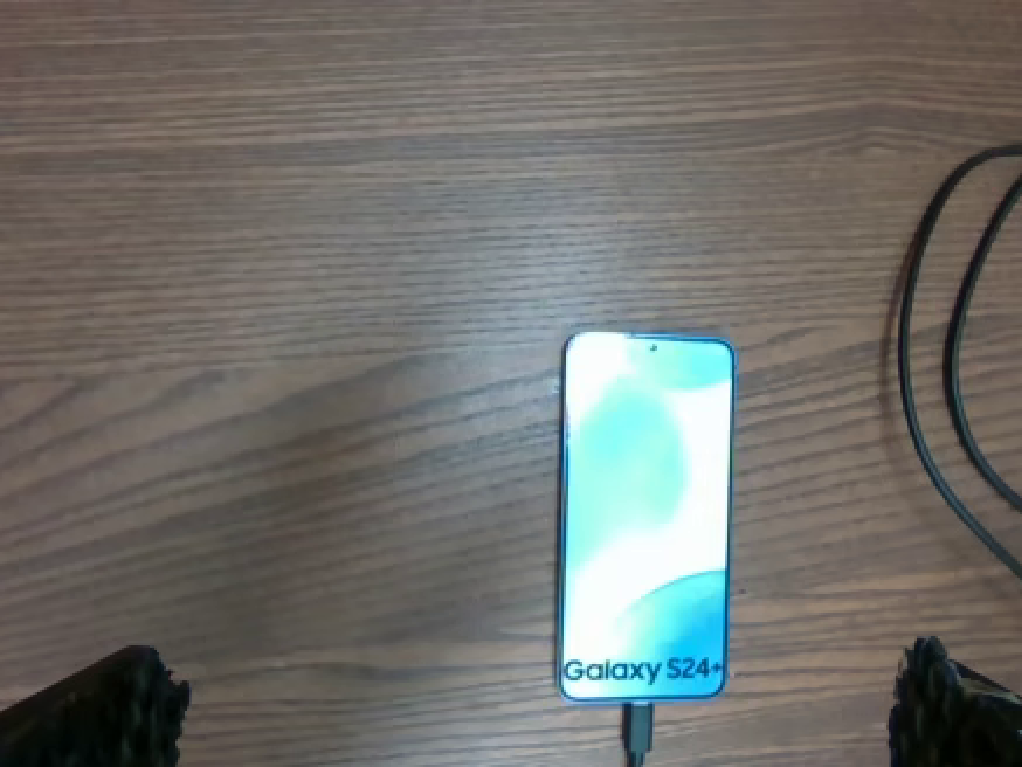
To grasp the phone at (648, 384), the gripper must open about 7.3cm.
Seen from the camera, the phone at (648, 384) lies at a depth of 32.9cm.
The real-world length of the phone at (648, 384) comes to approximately 15.8cm.
